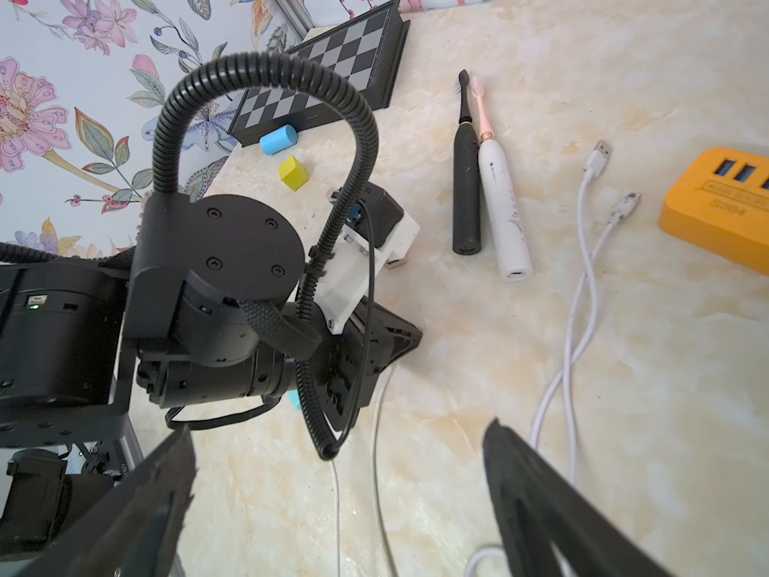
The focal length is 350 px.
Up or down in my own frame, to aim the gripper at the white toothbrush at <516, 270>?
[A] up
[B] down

B

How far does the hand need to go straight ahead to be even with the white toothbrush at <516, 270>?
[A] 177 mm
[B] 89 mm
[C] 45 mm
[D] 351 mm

A

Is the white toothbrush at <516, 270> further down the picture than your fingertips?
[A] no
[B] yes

A

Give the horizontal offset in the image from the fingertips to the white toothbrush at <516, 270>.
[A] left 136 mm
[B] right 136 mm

B

